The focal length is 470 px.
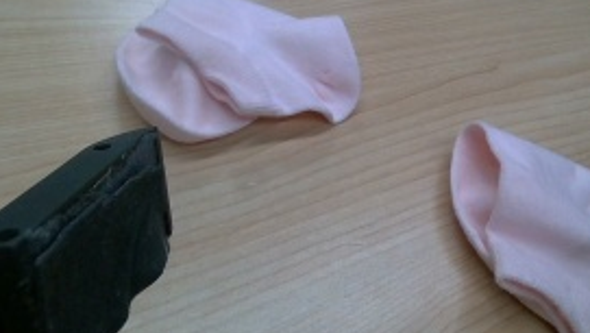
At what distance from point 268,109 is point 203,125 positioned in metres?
0.03

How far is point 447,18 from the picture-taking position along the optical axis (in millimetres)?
290

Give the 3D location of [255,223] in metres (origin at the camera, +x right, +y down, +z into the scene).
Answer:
(-0.014, 0.020, 0.175)

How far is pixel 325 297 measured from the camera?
0.528 feet

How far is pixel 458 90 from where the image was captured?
244 mm

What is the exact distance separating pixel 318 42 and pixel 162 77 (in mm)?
71

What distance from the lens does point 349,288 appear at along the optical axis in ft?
0.54

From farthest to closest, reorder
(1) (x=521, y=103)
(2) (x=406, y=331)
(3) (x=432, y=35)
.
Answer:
(3) (x=432, y=35)
(1) (x=521, y=103)
(2) (x=406, y=331)

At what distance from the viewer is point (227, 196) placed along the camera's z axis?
18.0cm

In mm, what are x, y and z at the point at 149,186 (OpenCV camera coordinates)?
(-24, 3, 84)

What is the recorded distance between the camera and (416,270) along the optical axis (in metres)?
0.17

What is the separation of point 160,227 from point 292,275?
3.24 inches

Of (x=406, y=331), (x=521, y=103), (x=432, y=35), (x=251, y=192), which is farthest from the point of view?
(x=432, y=35)

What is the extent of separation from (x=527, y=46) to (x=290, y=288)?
0.23 m

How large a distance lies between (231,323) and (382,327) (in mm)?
48

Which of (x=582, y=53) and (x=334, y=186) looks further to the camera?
(x=582, y=53)

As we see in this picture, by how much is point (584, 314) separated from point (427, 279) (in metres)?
0.06

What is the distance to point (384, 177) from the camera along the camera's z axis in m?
0.20

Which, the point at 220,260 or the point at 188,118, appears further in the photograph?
the point at 188,118

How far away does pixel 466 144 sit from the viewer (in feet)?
0.65

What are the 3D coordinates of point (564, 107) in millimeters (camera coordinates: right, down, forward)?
(154, -33, 252)

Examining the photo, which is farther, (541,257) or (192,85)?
(192,85)

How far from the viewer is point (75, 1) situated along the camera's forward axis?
238 millimetres
